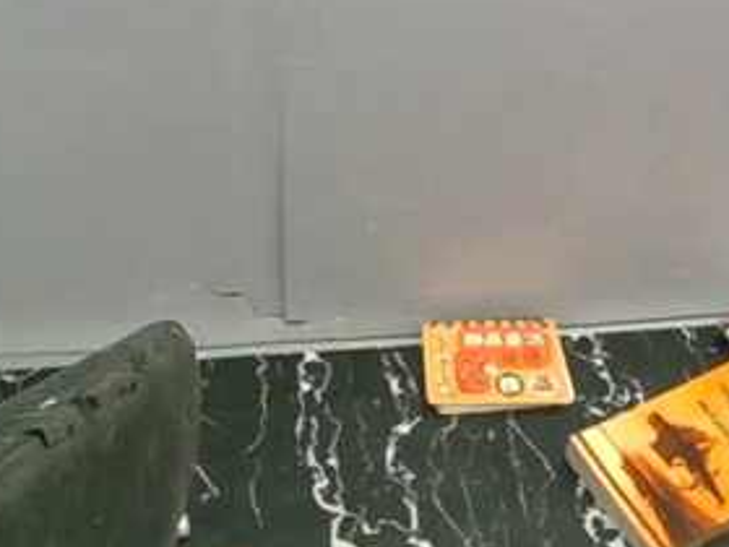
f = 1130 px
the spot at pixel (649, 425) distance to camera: 0.799 m
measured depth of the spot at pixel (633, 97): 0.767 m
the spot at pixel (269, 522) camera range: 0.768 m
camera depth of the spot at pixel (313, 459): 0.801 m
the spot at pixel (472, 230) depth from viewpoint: 0.839 m
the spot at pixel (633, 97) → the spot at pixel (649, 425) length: 0.236 m
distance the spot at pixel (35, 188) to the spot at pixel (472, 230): 0.302 m
